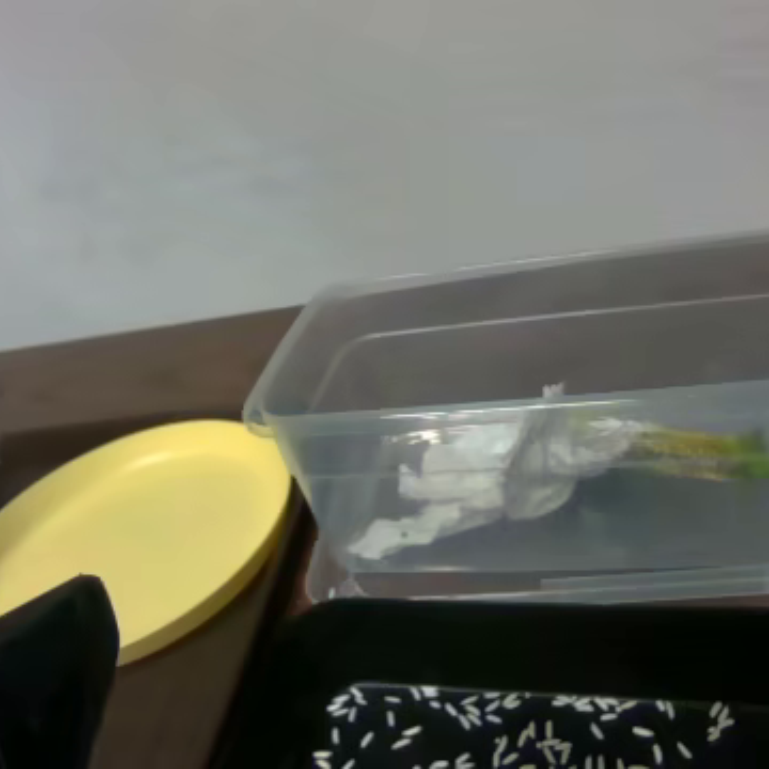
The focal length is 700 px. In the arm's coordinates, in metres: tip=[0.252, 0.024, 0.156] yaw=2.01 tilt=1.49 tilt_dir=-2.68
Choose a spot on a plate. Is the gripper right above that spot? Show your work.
Plate: at (152, 515)
Where the gripper would land: below the image
Error right in the image ≈ -0.210 m
Error up in the image ≈ 0.245 m
Image right, in the arm's axes = (cos(yaw), sin(yaw)) = (cos(2.01), sin(2.01)) = (-0.425, 0.905)
Image up, in the arm's axes = (-sin(yaw), cos(yaw)) = (-0.905, -0.425)
Move = error right × image right + error up × image up = -0.210 × (-0.425, 0.905) + 0.245 × (-0.905, -0.425) = (-0.132, -0.294) m
Target = tip + move = (0.252, 0.024) + (-0.132, -0.294) = (0.120, -0.270) m
Distance to move = √((-0.132)² + (-0.294)²) = 0.322 m
Lined up (within 0.02 m)? 0.322 ≥ 0.02, so no
